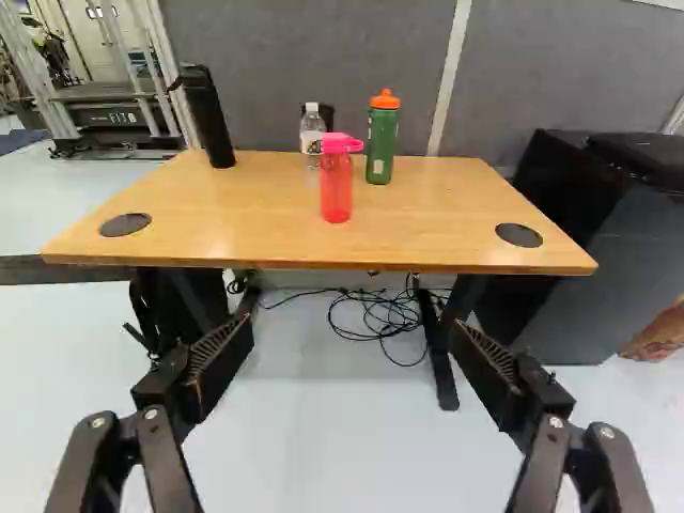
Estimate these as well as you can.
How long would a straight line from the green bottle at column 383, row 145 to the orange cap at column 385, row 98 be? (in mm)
That's roughly 101mm.

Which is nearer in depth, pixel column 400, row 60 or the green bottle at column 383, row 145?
It looks like the green bottle at column 383, row 145 is nearer.

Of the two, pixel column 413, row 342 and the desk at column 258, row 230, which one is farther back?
Pixel column 413, row 342 is further away.

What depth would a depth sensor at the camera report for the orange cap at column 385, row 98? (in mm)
Its depth is about 596mm.

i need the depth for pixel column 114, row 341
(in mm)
It's about 1029mm away.

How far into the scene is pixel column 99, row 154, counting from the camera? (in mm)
2734mm from the camera.

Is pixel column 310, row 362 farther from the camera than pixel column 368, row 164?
yes

